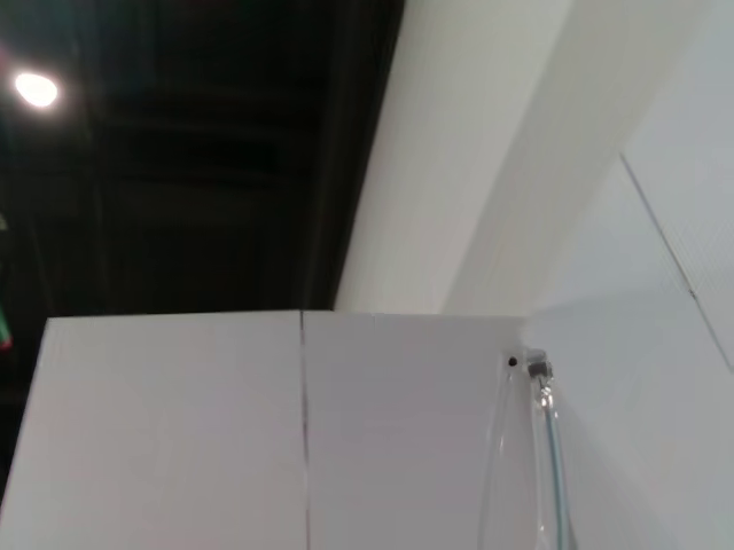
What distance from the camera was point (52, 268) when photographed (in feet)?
13.106

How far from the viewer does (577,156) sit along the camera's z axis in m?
1.112

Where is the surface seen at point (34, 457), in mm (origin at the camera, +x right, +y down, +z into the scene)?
(-457, 244, 943)

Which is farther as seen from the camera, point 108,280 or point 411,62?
point 108,280

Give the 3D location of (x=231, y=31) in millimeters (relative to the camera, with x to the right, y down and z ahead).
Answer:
(-606, -1036, 2949)

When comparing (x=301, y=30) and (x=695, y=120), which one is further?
(x=301, y=30)

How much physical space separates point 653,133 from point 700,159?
0.106 meters

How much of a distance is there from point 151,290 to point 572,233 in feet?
11.240

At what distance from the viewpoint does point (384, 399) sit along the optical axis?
1.071 m

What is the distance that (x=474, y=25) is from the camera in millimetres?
1672

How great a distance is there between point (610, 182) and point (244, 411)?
614 millimetres

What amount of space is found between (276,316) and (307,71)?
2.147m

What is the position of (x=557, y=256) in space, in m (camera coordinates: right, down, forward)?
(0.303, -0.034, 1.151)

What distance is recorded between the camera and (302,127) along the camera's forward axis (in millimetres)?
3242

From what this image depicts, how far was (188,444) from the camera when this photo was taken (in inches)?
38.64

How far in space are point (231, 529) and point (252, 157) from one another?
2.648 m

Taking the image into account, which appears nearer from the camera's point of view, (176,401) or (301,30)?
(176,401)

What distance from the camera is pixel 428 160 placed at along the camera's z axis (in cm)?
198.3

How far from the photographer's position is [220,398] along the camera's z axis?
103.1 centimetres

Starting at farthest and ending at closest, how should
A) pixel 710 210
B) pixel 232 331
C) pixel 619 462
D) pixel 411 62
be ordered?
pixel 411 62 → pixel 232 331 → pixel 619 462 → pixel 710 210

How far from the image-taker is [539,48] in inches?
50.21

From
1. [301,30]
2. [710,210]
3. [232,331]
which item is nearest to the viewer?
[710,210]

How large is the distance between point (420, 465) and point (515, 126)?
0.706 m
